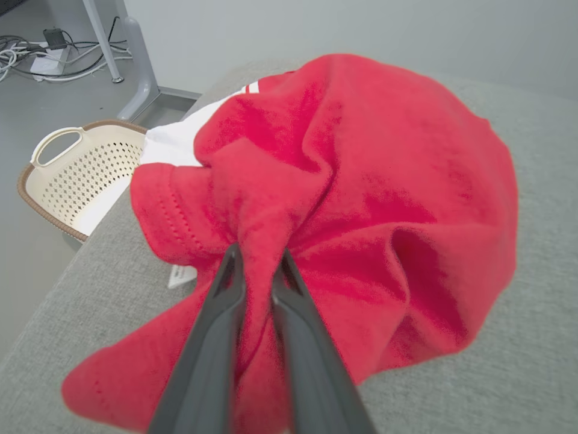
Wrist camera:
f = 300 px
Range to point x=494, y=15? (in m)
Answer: Roughly 0.501 m.
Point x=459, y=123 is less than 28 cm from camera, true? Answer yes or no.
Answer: Yes.
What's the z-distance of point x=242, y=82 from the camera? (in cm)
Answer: Roughly 29.3 cm.
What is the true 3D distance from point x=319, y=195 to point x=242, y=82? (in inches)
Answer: Roughly 8.8 in.
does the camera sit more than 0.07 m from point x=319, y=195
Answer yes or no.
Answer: Yes.
